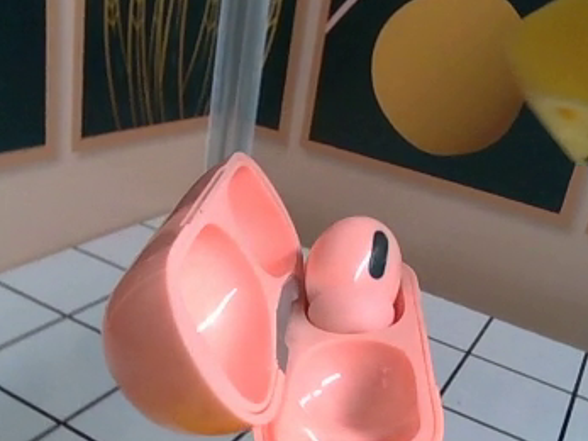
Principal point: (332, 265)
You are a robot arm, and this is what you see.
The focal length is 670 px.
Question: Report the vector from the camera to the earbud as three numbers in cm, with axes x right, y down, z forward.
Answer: [0.4, 0.0, 9.7]

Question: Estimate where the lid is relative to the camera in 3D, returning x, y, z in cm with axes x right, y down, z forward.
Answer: [-1.5, -0.1, 8.0]

